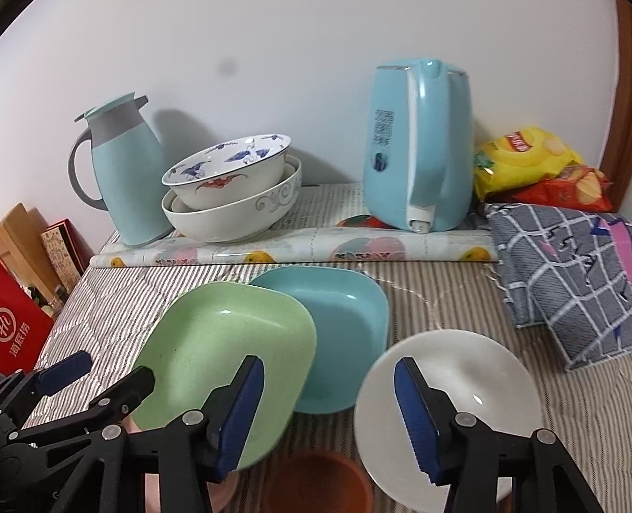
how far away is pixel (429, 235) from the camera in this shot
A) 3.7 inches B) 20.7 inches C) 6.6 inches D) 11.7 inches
D)
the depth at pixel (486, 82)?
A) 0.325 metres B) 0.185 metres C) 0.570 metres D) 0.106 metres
A)
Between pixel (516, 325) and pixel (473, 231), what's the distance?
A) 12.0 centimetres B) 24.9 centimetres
A)
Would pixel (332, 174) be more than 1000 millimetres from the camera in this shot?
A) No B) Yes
A)
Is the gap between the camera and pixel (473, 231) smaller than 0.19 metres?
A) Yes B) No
B)
